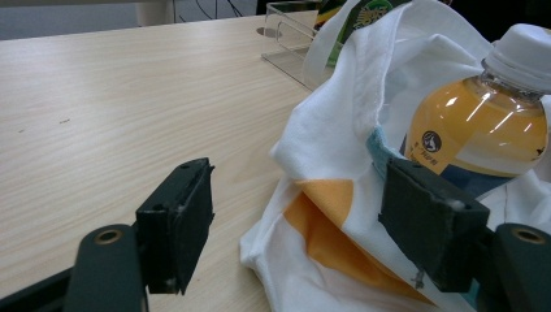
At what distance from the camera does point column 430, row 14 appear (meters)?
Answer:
0.226
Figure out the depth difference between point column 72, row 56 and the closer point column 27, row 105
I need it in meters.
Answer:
0.078
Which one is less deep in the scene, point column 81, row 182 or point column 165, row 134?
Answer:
point column 81, row 182
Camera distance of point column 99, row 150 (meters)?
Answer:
0.252
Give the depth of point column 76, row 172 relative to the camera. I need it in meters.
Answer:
0.230
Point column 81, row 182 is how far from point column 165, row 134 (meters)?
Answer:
0.085
